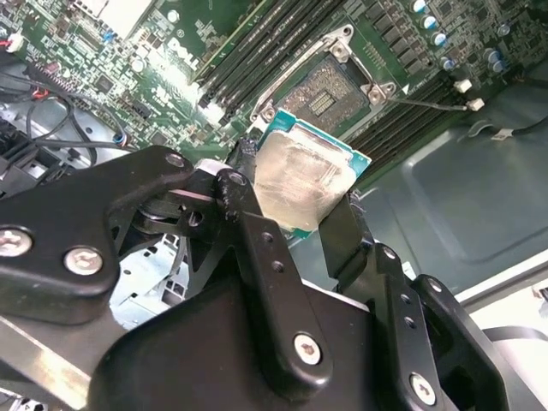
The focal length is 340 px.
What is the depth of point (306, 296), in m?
0.07
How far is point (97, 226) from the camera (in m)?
0.07
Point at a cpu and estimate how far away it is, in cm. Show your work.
Pixel: (301, 179)
Endpoints: (257, 150), (338, 201)
Size in pixels = √((338 − 257)² + (201 − 150)²) = 96 px
True size ≈ 4.2 cm
Distance = focal length × true size ÷ size in pixels = 340 × 4.2 ÷ 96 = 14.9 cm
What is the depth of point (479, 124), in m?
0.26
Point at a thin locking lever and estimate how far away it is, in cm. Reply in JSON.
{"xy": [428, 103], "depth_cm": 26.8}
